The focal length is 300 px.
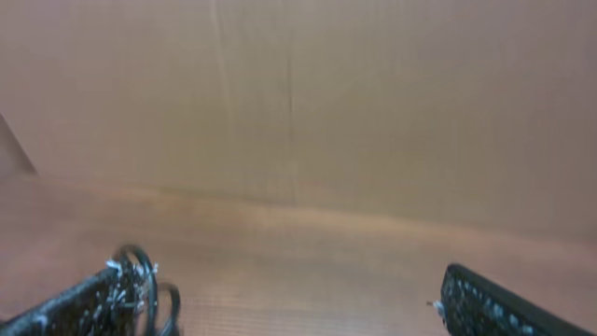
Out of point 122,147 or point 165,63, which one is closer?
point 165,63

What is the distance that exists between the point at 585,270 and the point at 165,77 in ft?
2.964

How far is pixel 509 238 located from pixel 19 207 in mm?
1202

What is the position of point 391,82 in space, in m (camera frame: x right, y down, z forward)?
(0.171, -0.151, 0.541)

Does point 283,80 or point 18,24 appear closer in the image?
point 283,80

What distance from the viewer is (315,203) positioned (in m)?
0.738

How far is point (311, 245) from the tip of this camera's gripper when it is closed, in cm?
56.1

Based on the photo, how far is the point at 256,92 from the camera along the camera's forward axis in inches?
24.21

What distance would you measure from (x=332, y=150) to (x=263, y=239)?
0.244 m

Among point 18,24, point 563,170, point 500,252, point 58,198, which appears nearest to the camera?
point 563,170

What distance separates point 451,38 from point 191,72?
48.6cm

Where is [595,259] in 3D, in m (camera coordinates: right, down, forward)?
(0.572, 0.176, 0.574)

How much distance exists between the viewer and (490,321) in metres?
0.072

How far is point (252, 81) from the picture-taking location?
605 millimetres

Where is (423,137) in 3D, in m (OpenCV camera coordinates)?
(0.246, -0.056, 0.584)

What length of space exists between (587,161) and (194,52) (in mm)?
754

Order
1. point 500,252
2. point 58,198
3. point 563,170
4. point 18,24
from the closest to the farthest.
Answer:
point 563,170, point 500,252, point 18,24, point 58,198

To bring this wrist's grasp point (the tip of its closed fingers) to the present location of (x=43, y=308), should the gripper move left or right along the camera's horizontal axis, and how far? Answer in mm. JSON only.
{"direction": "left", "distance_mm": 53}

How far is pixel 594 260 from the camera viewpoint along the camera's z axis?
1.869ft

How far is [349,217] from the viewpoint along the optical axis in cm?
70.2

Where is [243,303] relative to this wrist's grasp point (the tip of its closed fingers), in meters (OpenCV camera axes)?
(-0.092, 0.210, 0.443)

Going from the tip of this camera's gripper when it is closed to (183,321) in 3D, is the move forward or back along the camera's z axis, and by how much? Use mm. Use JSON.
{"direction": "forward", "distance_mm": 421}

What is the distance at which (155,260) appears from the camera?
63.0 cm

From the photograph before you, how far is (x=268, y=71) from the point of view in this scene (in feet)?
1.917

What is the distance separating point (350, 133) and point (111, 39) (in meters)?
0.535

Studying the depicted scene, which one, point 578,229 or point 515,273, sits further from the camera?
point 578,229

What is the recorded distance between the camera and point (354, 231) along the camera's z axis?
2.190 ft
